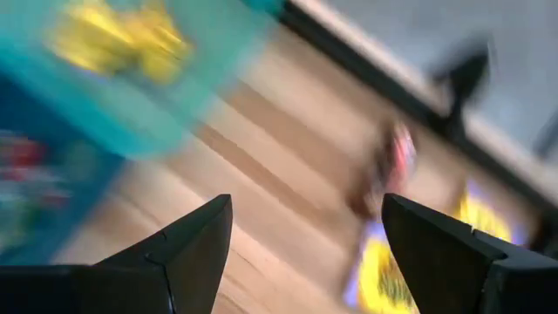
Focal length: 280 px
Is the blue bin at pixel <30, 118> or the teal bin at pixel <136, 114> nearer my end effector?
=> teal bin
